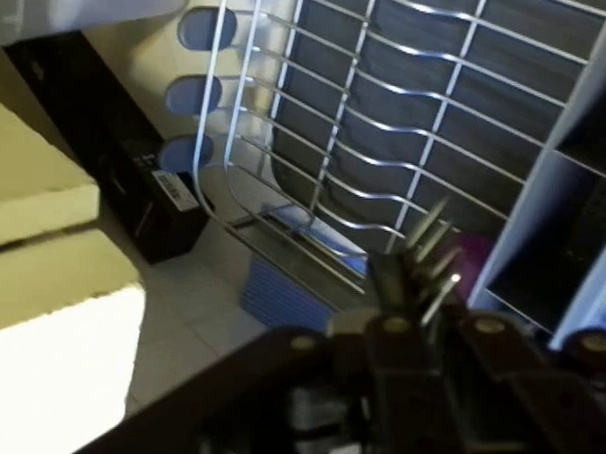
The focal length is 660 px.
### What's the camera's distance to the surface at (495, 151) in inches? Leave out the unit.
19

### Say which is more distant from the camera: the surface at (555, 427) or the surface at (513, 30).
surface at (513, 30)

### Is the surface at (343, 81) nearer than 50 inches to the camera or not? Answer yes or no.
yes

### Camera-to-surface at (277, 75) range in inches? Leave out the unit.
24

### Looking at this photo, is the surface at (61, 57) farther from the camera than the surface at (242, 181)? Answer yes or no.
yes

### Please compute the straight-line distance between the surface at (277, 75) and the surface at (242, 181). Measure in inches. Leave out the unit.
5

